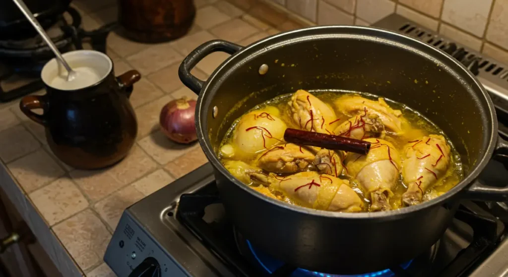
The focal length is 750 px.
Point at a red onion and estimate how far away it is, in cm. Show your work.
Position in the image: (178, 121)
Endpoints: (176, 100), (181, 142)
Size in pixels = √((181 − 176)² + (142 − 100)²) = 42 px
Real size ≈ 5.6 cm
Depth = focal length × real size / size in pixels = 750 × 5.6 / 42 = 100.0 cm
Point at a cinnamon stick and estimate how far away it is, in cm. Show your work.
Position in the image: (326, 141)
Endpoints: (284, 134), (369, 148)
Size in pixels = √((369 − 284)² + (148 − 134)²) = 86 px
Real size ≈ 8.8 cm
Depth = focal length × real size / size in pixels = 750 × 8.8 / 86 = 76.7 cm
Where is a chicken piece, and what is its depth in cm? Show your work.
Position in the image: (317, 192)
Endpoints: (269, 179), (362, 201)
Size in pixels = √((362 − 269)² + (201 − 179)²) = 96 px
Real size ≈ 9.3 cm
Depth = focal length × real size / size in pixels = 750 × 9.3 / 96 = 72.7 cm
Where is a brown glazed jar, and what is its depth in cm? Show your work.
Position in the image: (86, 113)
Endpoints: (68, 52), (103, 167)
Size in pixels = √((103 − 68)² + (167 − 52)²) = 120 px
Real size ≈ 14.8 cm
Depth = focal length × real size / size in pixels = 750 × 14.8 / 120 = 92.5 cm
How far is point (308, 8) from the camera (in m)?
1.170
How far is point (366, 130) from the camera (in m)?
0.807
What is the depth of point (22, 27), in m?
1.090
